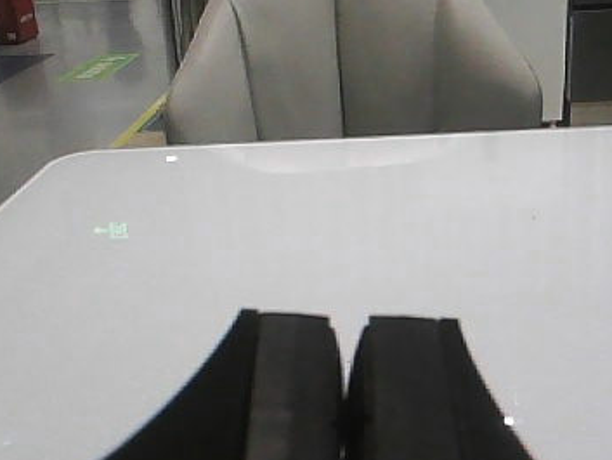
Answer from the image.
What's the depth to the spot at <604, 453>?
Roughly 16.0 in.
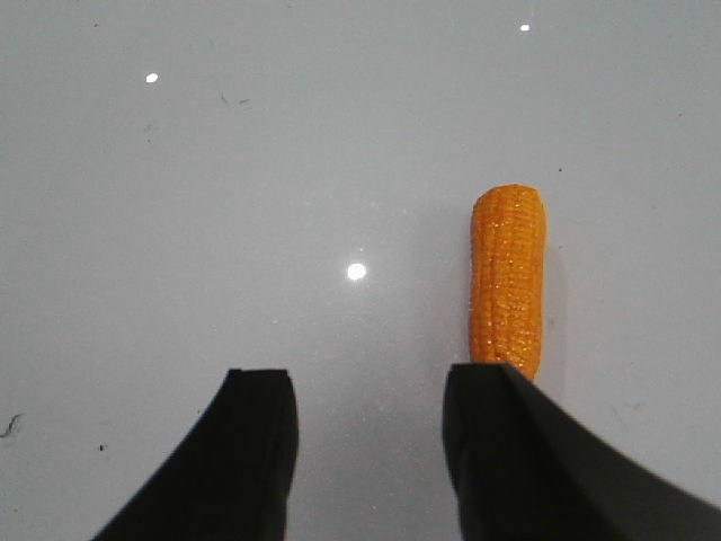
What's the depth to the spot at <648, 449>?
Roughly 11.3 in.
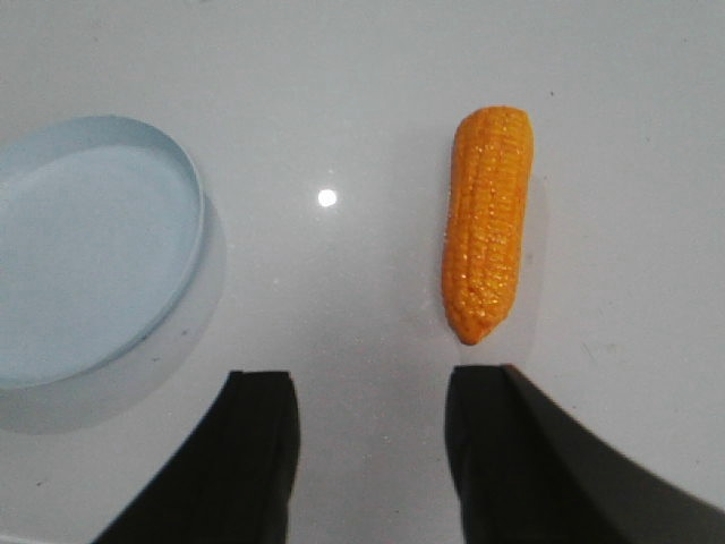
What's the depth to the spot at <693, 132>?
Roughly 13.0 in.
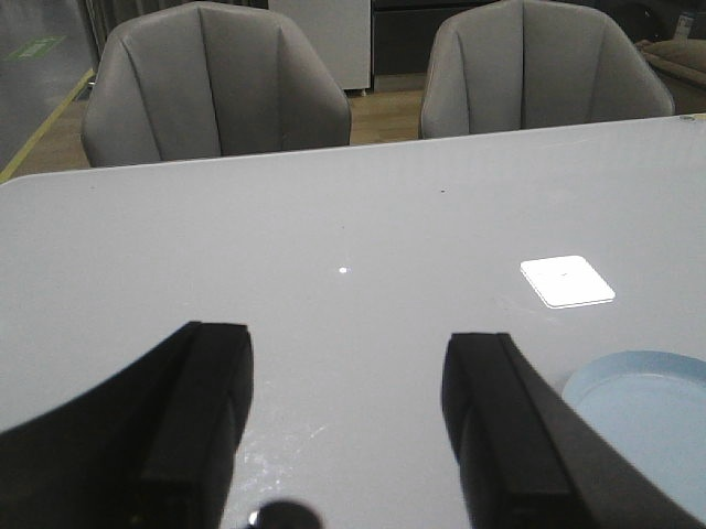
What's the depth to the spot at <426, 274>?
Roughly 23.3 in.
